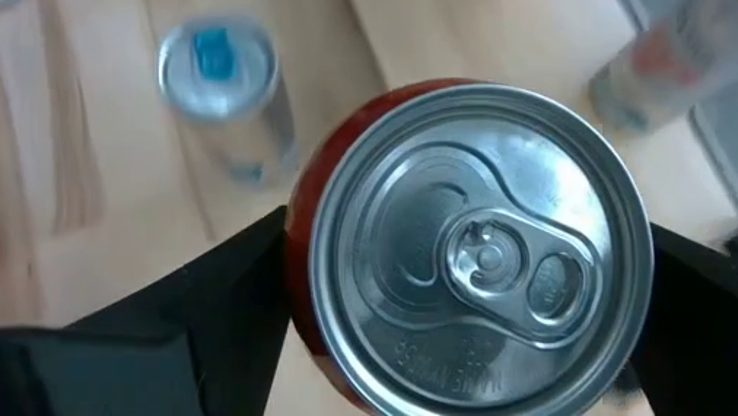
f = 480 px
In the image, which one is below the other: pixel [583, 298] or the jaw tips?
pixel [583, 298]
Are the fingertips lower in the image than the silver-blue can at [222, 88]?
yes
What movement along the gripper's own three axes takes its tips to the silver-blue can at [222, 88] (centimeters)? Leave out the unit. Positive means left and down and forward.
+9.2, -0.9, +10.3
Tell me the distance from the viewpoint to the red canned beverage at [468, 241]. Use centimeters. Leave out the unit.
7.4
